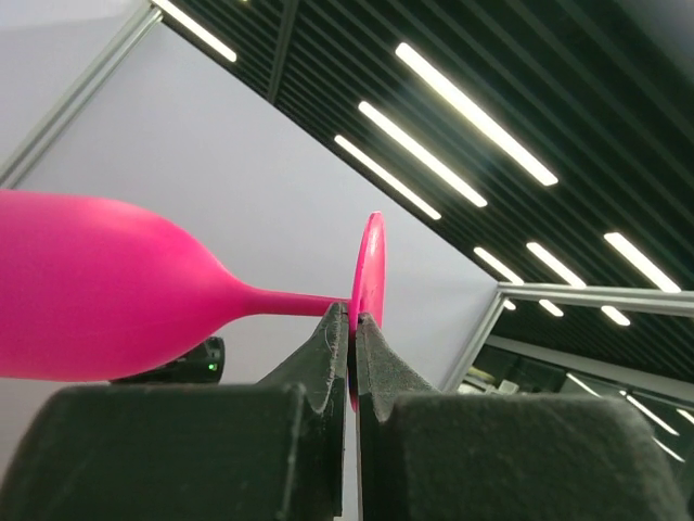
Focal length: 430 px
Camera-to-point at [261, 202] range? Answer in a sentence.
That's 3.0 feet.
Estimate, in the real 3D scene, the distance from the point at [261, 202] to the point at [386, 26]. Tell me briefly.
Just about 5.5 feet.
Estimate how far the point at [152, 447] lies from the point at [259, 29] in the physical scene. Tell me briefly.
Estimated: 10.7 feet.
